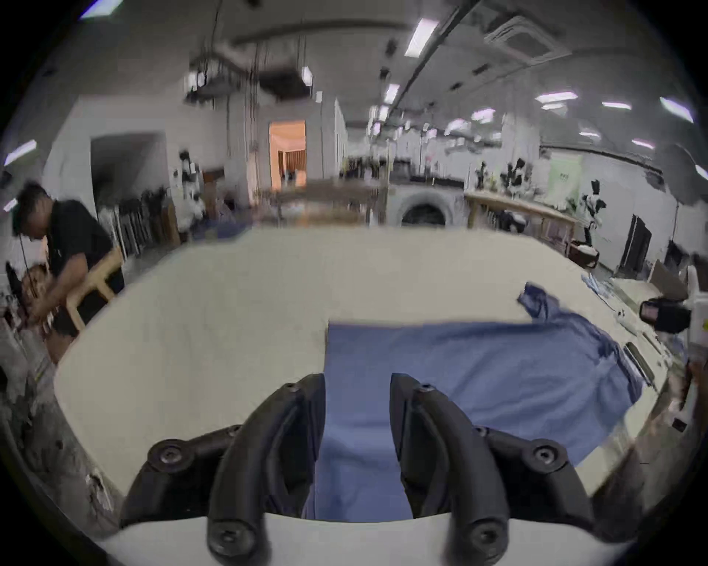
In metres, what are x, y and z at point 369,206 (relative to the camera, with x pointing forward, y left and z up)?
(1.644, -0.127, 0.628)

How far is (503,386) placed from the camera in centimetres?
24.0

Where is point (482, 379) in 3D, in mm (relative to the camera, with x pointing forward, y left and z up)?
(258, -194, -145)

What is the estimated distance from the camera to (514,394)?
8.82 inches

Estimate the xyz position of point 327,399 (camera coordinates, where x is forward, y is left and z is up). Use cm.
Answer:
(24.6, 3.5, -15.1)

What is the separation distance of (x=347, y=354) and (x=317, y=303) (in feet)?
0.507

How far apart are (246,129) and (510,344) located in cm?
660.7

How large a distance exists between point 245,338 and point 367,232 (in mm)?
725

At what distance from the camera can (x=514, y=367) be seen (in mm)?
266

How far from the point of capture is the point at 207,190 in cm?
358.0

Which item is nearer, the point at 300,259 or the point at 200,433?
the point at 200,433

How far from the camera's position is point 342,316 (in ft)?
1.311

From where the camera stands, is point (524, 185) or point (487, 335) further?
point (524, 185)

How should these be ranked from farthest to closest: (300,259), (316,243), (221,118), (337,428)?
(221,118)
(316,243)
(300,259)
(337,428)

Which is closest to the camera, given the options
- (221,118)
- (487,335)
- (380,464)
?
(380,464)

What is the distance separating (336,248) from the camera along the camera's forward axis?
2.421ft

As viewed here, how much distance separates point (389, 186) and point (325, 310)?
119.2 cm

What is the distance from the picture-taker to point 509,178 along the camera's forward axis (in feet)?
11.038

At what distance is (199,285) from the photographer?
48.9cm

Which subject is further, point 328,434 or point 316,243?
point 316,243

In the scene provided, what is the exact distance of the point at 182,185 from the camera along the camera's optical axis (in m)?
2.369

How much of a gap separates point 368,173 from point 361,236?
212.3 cm

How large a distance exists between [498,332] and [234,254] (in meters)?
0.827
